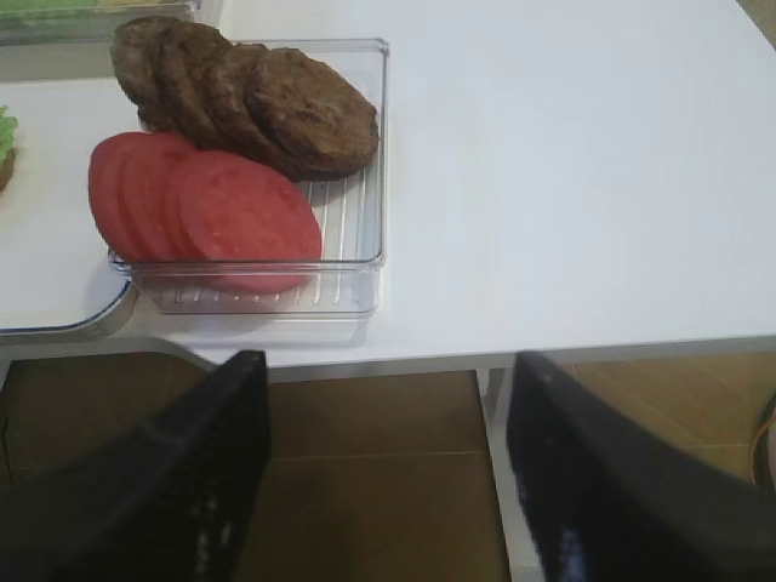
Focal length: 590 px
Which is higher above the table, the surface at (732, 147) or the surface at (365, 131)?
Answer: the surface at (365, 131)
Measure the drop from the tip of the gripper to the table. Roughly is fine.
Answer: 159 mm
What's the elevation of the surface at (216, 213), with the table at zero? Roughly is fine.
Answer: 47 mm
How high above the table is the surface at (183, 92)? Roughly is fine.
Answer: 72 mm
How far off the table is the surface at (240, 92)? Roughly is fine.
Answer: 61 mm
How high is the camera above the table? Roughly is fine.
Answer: 272 mm
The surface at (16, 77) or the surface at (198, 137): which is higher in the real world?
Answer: the surface at (198, 137)
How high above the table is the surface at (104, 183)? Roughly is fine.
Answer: 72 mm
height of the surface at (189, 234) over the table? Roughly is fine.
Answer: 52 mm
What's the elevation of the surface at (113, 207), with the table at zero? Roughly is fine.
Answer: 66 mm
